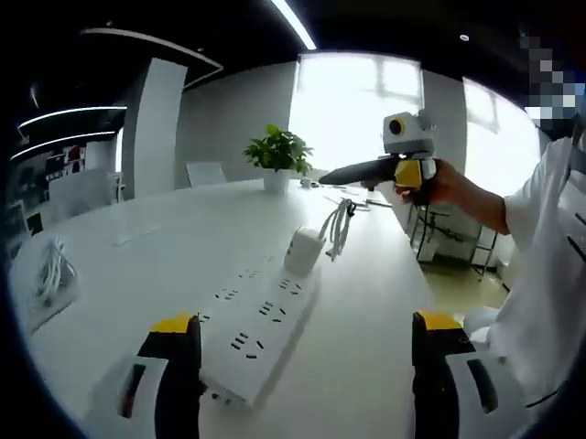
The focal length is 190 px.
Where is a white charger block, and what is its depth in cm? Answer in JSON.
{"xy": [306, 244], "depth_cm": 22.2}
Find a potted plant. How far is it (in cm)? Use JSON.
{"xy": [281, 153], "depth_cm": 89.0}
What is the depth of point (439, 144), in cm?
173.7
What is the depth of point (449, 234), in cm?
186.0
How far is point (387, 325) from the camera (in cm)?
18.5
